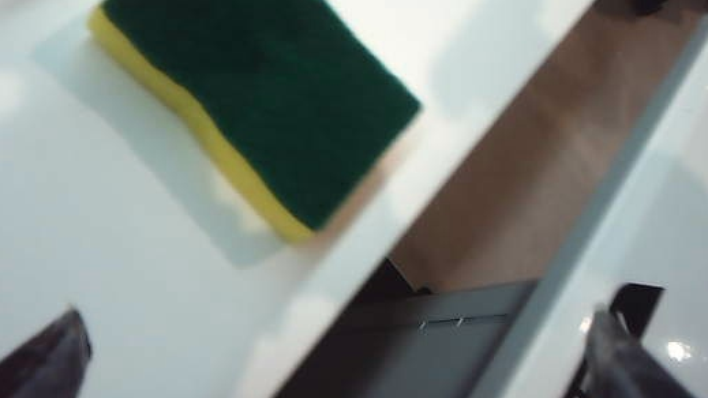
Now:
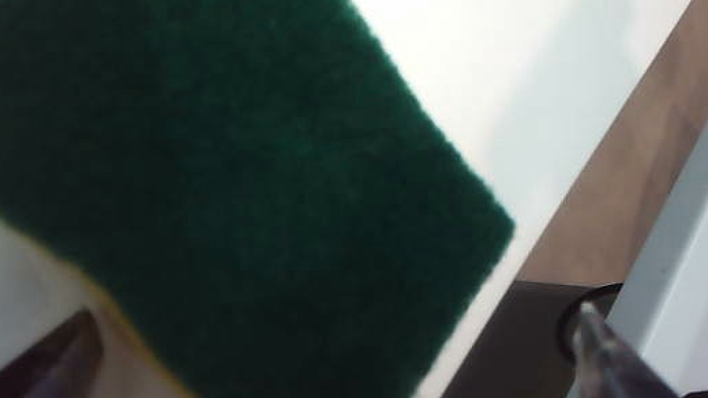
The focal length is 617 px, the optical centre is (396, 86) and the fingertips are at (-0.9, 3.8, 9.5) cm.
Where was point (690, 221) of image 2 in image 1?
[630, 165]
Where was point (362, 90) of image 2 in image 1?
[320, 27]
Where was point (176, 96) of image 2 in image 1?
[222, 19]
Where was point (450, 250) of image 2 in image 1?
[378, 109]
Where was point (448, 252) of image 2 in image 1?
[376, 110]
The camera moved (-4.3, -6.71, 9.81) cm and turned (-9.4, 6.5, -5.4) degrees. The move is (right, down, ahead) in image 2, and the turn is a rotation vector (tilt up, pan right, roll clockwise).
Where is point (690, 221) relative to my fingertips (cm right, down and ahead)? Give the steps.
Same point in image 1: (630, 165)
Lens distortion: small
Without the rotation = (630, 165) rotated by (9.4, -6.5, 5.4) degrees = (548, 80)
Shift in x = 548 − 690 = -142 px
Pixels from centre = 548 − 396 = 152 px
Depth = (focal length × move right − pixels from centre × move ahead) ÷ shift = (617 × (-4.3) − 152 × 9.81) ÷ (-142) = (-2653.1 − 1491.12) ÷ (-142) = -4144.22 ÷ (-142) = 29.2 cm
Right of the camera = (x − centre x) × depth ÷ focal length = (690 − 396) × 29.2 ÷ 617 = 13.9 cm
Down from the camera = (y − centre y) × depth ÷ focal length = (221 − 86) × 29.2 ÷ 617 = 6.4 cm
Offset = (right, down, depth) − fingertips = (13.9, 6.4, 29.2) − (-0.9, 3.8, 9.5) = (14.8, 2.6, 19.7) cm
If I closed now, would that point be between the fingertips? no
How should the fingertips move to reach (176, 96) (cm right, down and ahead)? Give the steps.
Same point in image 1: (222, 19)
Lens distortion: small
Without the rotation = (222, 19) rotated by (9.4, -6.5, 5.4) degrees = (149, -112)
Shift in y = -112 − 96 = -208 px
Pixels from centre = -112 − 86 = -198 px
Depth = (focal length × move down − pixels from centre × move ahead) ÷ shift = (617 × (-6.71) − (-198) × 9.81) ÷ (-208) = (-4140.07 − (-1942.38)) ÷ (-208) = -2197.69 ÷ (-208) = 10.6 cm
Right of the camera = (x − centre x) × depth ÷ focal length = (176 − 396) × 10.6 ÷ 617 = -3.8 cm
Down from the camera = (y − centre y) × depth ÷ focal length = (96 − 86) × 10.6 ÷ 617 = 0.2 cm
Offset = (right, down, depth) − fingertips = (-3.8, 0.2, 10.6) − (-0.9, 3.8, 9.5) = (-2.9, -3.6, 1.1) cm
If I closed now, would that point be between the fingertips? no
